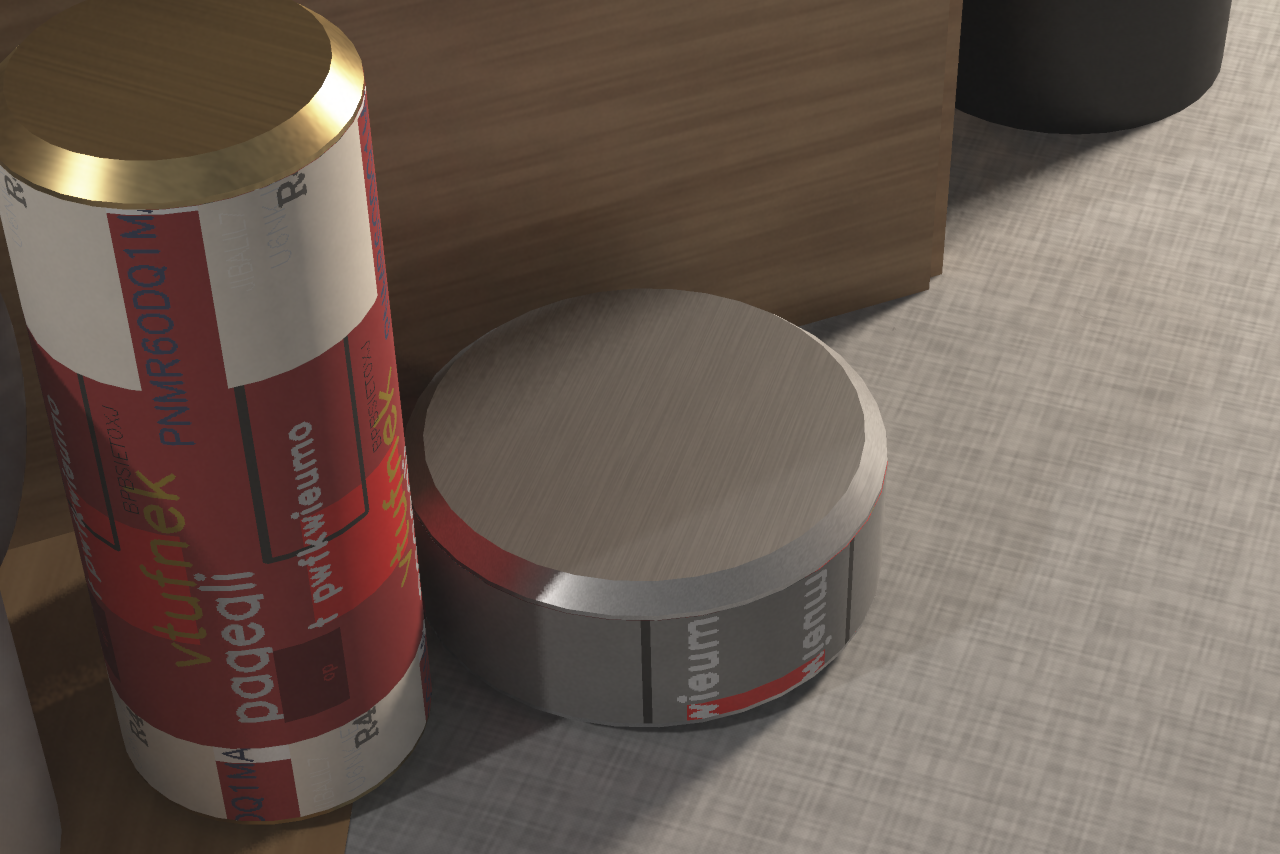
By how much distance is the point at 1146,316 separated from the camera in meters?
0.512

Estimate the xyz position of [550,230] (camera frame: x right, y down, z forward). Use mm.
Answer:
(-17, -37, 470)

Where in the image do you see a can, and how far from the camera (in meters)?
(647,506), 0.421 meters

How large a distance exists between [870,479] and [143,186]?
0.494 feet

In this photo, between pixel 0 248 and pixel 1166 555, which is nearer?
pixel 0 248

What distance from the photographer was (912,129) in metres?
0.491

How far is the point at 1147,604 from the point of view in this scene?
45.1 centimetres

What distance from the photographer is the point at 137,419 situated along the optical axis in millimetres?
353

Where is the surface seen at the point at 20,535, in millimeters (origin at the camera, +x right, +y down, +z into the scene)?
(-115, 20, 466)

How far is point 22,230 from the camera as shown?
0.341 meters

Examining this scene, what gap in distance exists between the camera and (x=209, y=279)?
1.105 feet

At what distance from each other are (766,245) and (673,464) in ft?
0.263

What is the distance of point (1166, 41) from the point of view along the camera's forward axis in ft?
1.803

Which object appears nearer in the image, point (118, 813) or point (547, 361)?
point (118, 813)

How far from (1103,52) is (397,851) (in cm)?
24.7

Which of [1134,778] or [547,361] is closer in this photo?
[1134,778]

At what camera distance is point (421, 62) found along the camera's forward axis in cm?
43.6

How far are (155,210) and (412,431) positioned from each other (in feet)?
0.388
